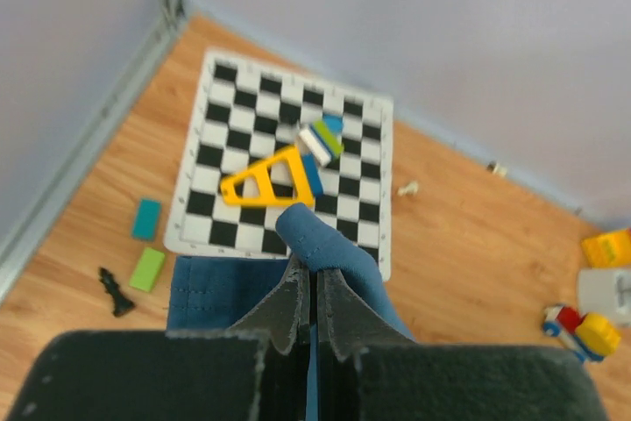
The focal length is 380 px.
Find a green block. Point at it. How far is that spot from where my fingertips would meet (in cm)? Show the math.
Where the fingertips would meet: pixel (314, 258), depth ≈ 14.9 cm
Green block: pixel (147, 271), depth ≈ 46.2 cm
Ahead = object depth - fingertip depth = 46.2 - 14.9 = 31.3 cm
Right of the fingertips ≈ -20.7 cm
Down from the fingertips ≈ 5.3 cm
Distance = sqrt(ahead^2 + right^2 + down^2) = sqrt(31.3^2 + (-20.7)^2 + 5.3^2) = 37.9 cm
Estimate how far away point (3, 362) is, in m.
0.411
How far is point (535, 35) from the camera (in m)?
0.496
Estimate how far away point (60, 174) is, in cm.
49.1
